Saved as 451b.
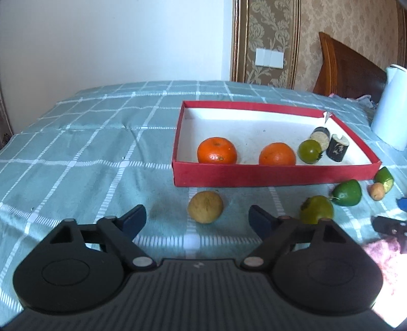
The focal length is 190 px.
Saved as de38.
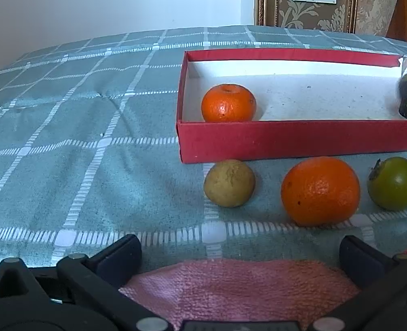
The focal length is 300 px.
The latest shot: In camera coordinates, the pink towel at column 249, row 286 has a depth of 11.8 cm.
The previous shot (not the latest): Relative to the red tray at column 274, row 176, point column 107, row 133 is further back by 10.7 cm.
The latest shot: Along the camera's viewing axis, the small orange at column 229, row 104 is 22.8 cm out.
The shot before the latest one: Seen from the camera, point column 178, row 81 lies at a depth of 61.1 cm.
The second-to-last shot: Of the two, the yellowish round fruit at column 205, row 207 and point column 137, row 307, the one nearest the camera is point column 137, row 307.
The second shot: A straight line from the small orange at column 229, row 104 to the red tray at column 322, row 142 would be 7.6 cm long.
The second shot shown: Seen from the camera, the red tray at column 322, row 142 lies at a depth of 20.9 cm.
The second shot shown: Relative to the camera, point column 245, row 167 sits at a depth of 17.6 cm.
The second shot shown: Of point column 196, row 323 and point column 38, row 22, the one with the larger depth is point column 38, row 22.
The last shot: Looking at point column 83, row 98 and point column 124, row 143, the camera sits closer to point column 124, row 143.
